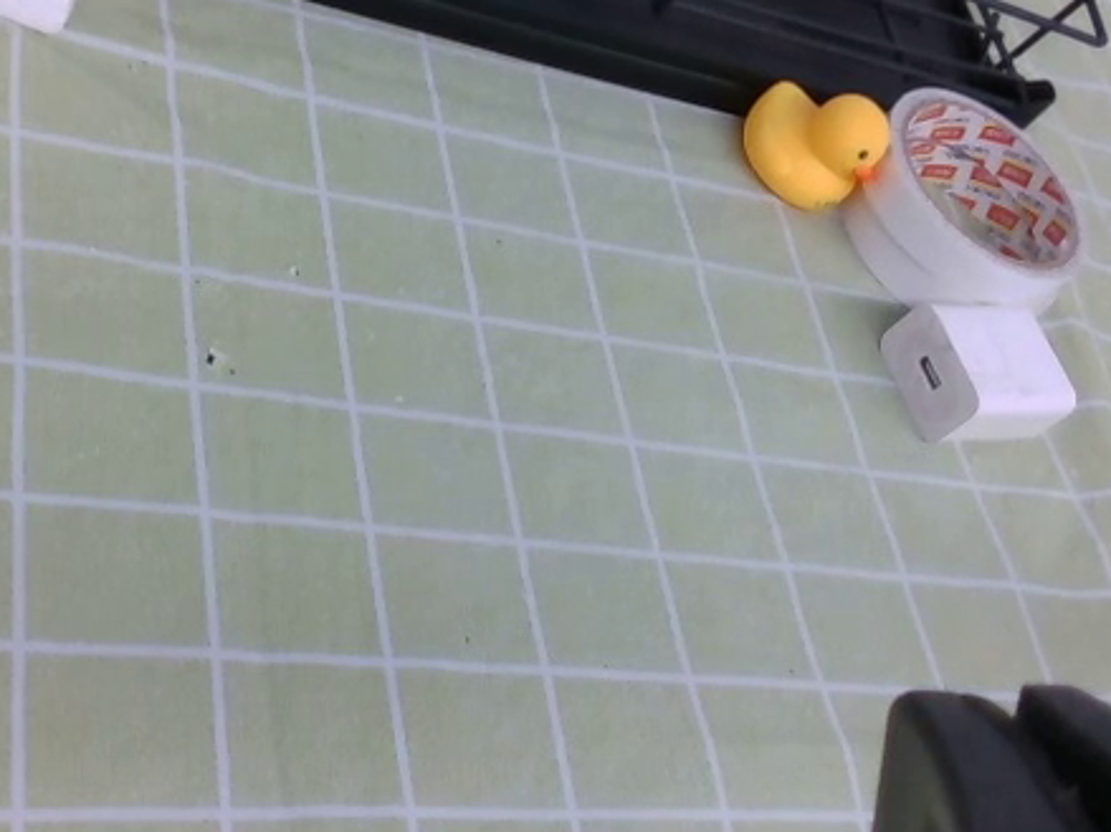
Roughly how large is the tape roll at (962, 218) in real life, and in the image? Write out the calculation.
Actual size ≈ 8.4 cm
Edge pixels: (879, 170), (1075, 271)
Size in pixels = √((1075 - 879)² + (271 - 170)²) = 220 px
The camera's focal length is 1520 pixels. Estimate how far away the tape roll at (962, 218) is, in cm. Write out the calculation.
Depth = focal length × actual size / size in pixels = 1520 × 8.4 / 220 = 58.0 cm
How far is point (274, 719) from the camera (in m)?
0.38
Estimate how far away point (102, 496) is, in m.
0.39
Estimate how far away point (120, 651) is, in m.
0.37
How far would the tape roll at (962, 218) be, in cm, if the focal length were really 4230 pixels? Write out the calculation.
Depth = focal length × actual size / size in pixels = 4230 × 8.4 / 220 = 161.5 cm
